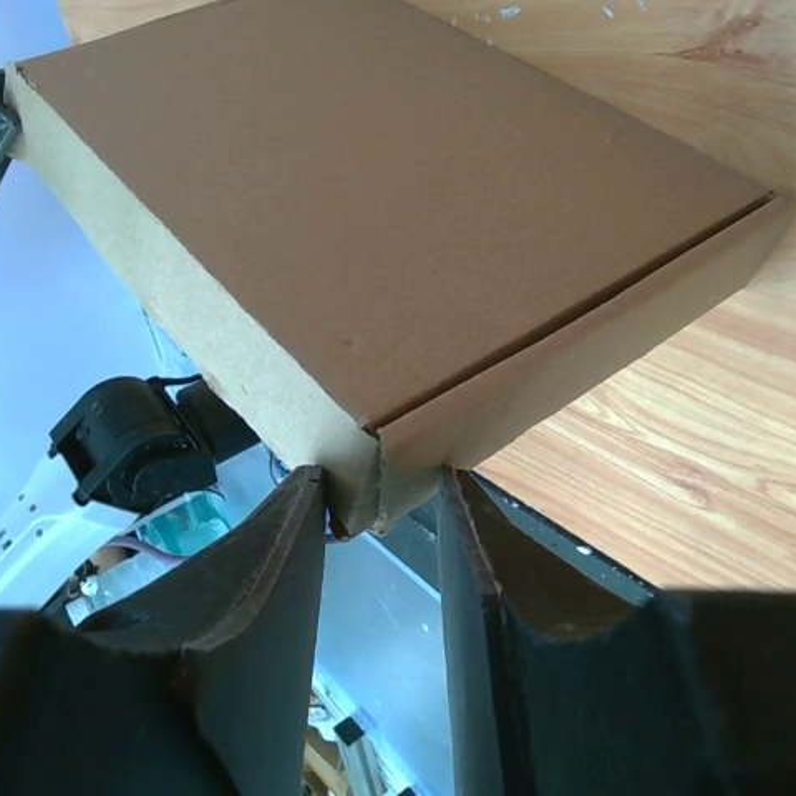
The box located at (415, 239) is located 5.7 centimeters from the end effector's fingertips.
